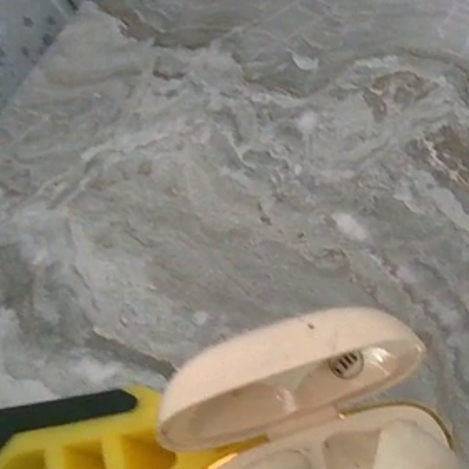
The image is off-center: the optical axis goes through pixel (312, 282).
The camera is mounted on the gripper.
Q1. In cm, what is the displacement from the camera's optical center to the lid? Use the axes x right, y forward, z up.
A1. (-0.5, 11.7, -1.6)

